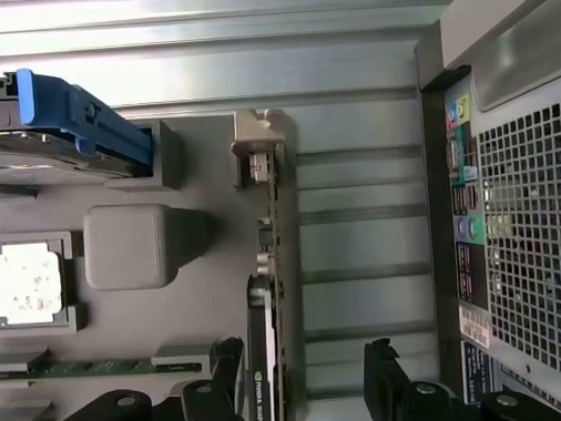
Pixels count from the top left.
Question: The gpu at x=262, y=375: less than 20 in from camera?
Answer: Yes.

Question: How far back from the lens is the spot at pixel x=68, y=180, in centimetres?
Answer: 25.2 cm.

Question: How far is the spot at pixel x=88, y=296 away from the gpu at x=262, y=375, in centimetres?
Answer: 14.0 cm.

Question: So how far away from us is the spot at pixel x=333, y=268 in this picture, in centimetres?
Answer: 29.3 cm.

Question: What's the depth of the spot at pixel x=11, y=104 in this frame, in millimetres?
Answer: 135 mm.

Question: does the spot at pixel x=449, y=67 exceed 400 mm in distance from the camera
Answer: No.

